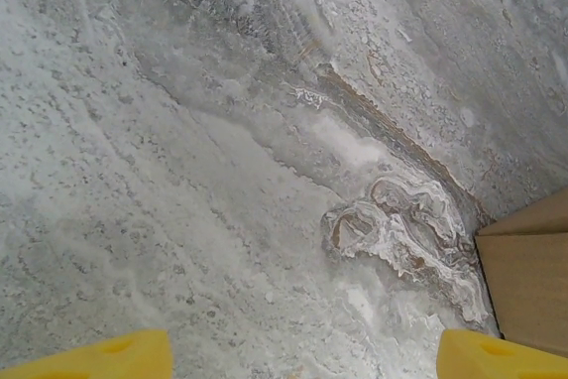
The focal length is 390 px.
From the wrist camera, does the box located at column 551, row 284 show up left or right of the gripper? Right, judging by the image.
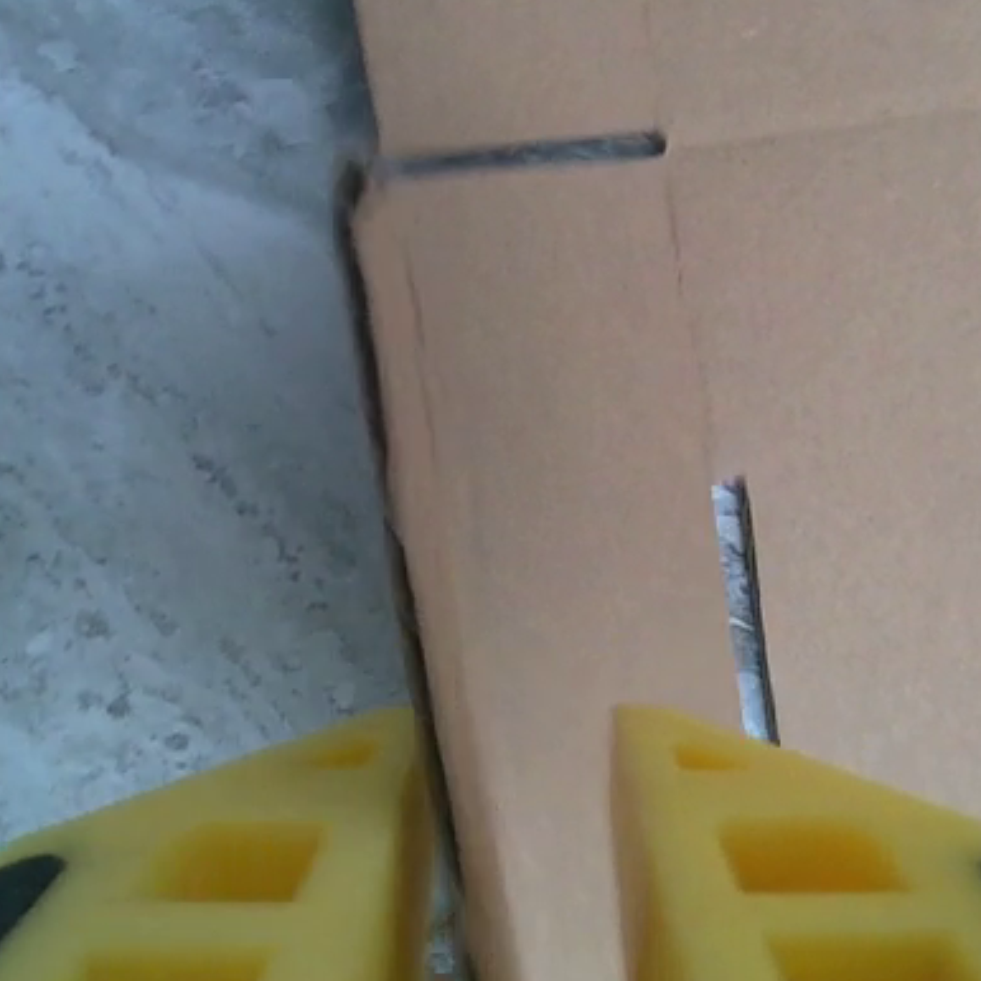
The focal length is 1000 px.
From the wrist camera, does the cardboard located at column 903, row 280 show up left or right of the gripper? Right, judging by the image.
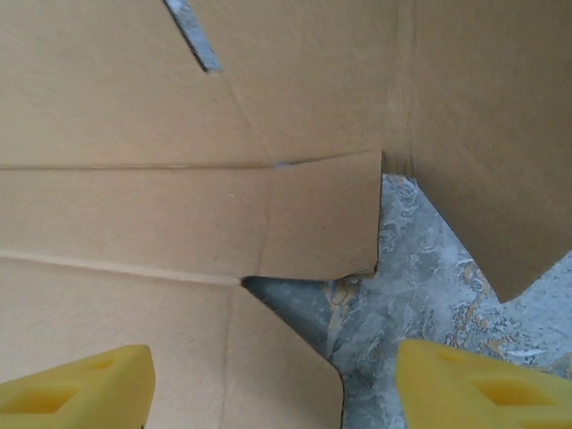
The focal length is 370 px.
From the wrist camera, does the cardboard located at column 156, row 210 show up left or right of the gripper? Left, judging by the image.
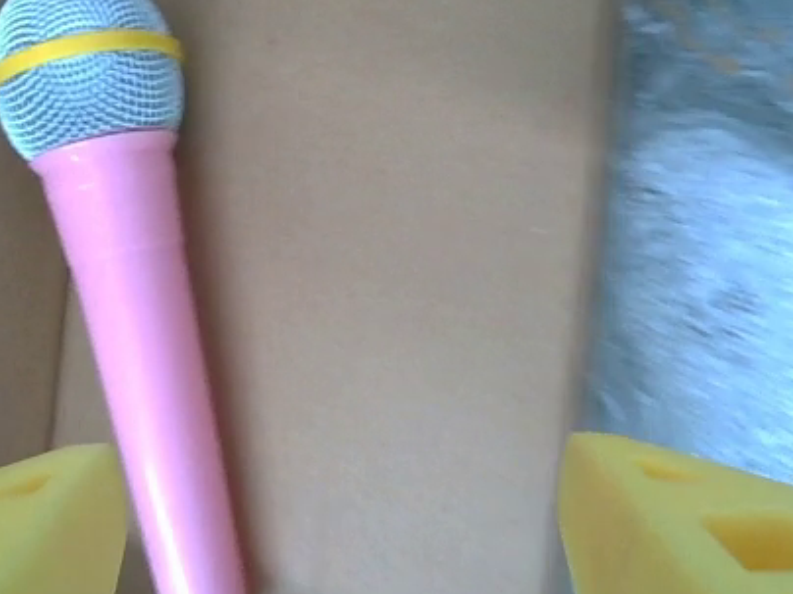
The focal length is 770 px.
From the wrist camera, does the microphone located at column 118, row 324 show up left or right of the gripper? Left, judging by the image.
